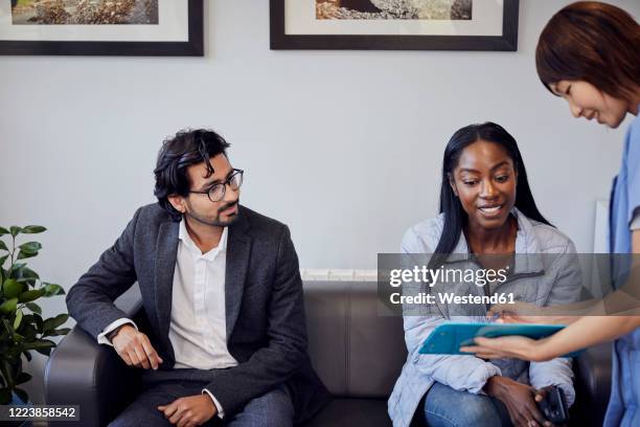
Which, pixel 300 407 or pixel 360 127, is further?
pixel 360 127

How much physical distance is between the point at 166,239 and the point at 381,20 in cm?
111

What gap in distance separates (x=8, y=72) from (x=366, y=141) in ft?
4.62

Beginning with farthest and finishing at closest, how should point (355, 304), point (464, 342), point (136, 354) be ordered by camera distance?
point (355, 304) → point (136, 354) → point (464, 342)

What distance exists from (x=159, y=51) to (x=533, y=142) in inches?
56.3

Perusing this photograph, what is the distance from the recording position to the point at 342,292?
8.17ft

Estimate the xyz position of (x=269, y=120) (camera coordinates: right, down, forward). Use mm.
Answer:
(-192, -351, 2709)

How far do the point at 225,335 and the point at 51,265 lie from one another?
107cm

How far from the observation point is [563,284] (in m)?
2.11

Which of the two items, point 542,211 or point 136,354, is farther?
point 542,211

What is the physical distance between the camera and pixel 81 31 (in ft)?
8.85

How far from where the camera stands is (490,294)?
85.4 inches

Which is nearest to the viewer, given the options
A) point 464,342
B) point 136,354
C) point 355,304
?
point 464,342

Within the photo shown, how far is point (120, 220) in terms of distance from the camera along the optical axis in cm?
283

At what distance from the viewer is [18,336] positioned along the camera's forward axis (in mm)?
2330

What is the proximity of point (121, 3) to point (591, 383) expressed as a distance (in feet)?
6.78

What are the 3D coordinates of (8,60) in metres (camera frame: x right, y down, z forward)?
(-1.20, -0.59, 2.75)

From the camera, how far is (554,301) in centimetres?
211

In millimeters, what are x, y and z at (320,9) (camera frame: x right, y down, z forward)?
(2, -739, 2594)

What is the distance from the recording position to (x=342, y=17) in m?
2.59

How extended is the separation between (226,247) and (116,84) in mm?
956

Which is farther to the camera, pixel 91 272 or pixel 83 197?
pixel 83 197

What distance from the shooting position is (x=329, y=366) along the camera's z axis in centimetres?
244
